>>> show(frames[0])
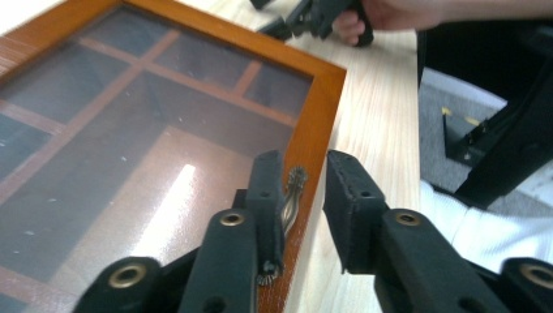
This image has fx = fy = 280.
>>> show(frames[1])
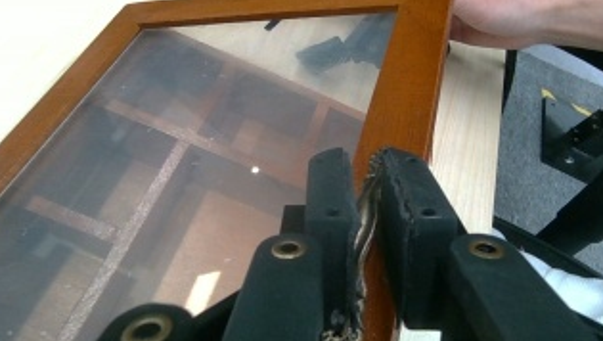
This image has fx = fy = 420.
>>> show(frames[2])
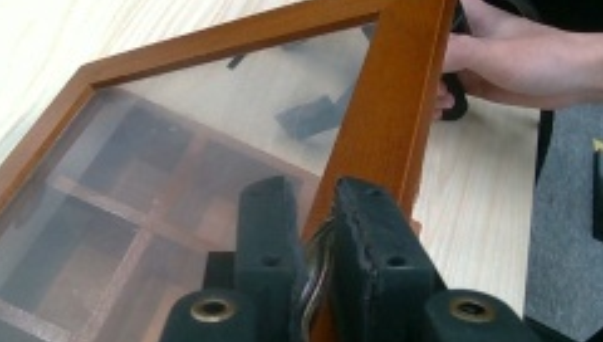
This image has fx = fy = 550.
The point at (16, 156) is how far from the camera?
265 millimeters
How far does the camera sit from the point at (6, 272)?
225 millimeters
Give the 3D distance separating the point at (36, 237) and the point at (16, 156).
54 millimeters
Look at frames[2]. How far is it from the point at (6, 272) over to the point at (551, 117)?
442 millimeters
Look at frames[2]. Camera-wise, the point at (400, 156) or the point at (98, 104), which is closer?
The point at (400, 156)
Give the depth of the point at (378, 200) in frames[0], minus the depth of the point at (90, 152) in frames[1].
-136 millimeters
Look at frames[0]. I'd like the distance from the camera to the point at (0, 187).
115 millimeters
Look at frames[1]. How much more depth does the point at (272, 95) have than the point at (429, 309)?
119 millimeters
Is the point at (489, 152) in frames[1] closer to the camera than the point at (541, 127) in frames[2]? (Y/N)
Y
